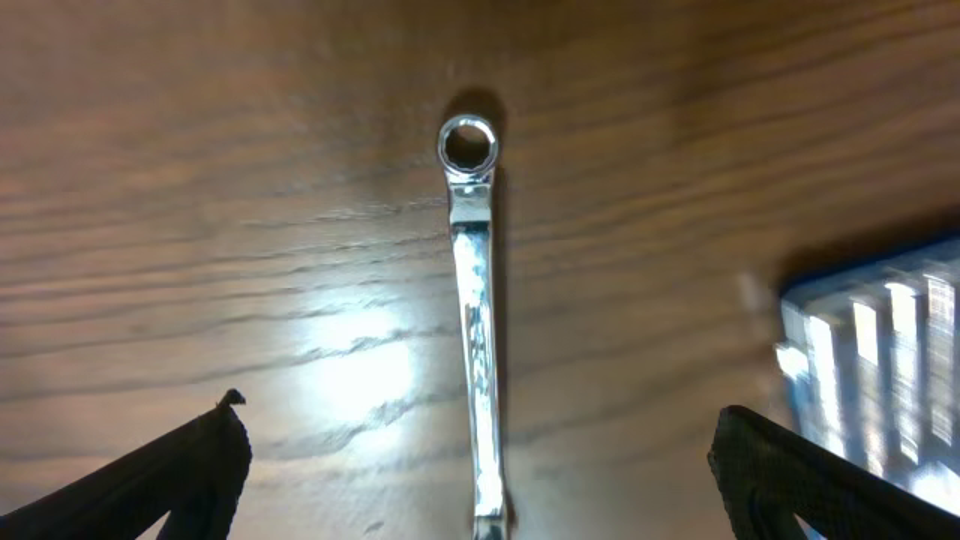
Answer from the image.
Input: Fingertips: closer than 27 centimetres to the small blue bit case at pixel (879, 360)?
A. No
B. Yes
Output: B.
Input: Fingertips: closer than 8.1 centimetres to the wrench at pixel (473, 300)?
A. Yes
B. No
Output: A.
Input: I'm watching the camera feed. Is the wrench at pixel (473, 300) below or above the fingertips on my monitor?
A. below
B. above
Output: B.
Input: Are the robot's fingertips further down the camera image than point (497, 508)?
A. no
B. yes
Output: A.
